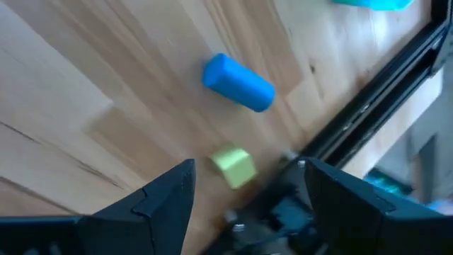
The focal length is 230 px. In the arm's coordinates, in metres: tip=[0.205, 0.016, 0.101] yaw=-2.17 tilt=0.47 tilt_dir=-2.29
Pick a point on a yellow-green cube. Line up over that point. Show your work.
Yellow-green cube: pixel (233, 168)
Going straight down, the gripper lands at: (183, 101)
Offset right in the image: about 0.038 m
Offset up in the image: about -0.064 m
Image right, in the arm's axes = (cos(yaw), sin(yaw)) = (cos(-2.17), sin(-2.17)) = (-0.564, -0.826)
Image up, in the arm's axes = (-sin(yaw), cos(yaw)) = (0.826, -0.564)
Move = offset right * image right + offset up * image up = 0.038 * (-0.564, -0.826) + (-0.064) * (0.826, -0.564) = (-0.074, 0.005) m
Goal = tip + move = (0.205, 0.016) + (-0.074, 0.005) = (0.131, 0.021) m
Distance to move = sqrt((-0.074)^2 + 0.005^2) = 0.074 m
Lined up to begin with (within 0.02 m)? 0.074 >= 0.02, so no
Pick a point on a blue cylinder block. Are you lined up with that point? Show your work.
Blue cylinder block: pixel (238, 82)
Going straight down, the gripper lands at: (183, 101)
Offset right in the image: about 0.040 m
Offset up in the image: about 0.020 m
Image right, in the arm's axes = (cos(yaw), sin(yaw)) = (cos(-2.17), sin(-2.17)) = (-0.564, -0.826)
Image up, in the arm's axes = (-sin(yaw), cos(yaw)) = (0.826, -0.564)
Move = offset right * image right + offset up * image up = 0.040 * (-0.564, -0.826) + 0.020 * (0.826, -0.564) = (-0.006, -0.044) m
Goal = tip + move = (0.205, 0.016) + (-0.006, -0.044) = (0.199, -0.028) m
Distance to move = sqrt((-0.006)^2 + (-0.044)^2) = 0.044 m
Lined up (within 0.02 m)? 0.044 >= 0.02, so no
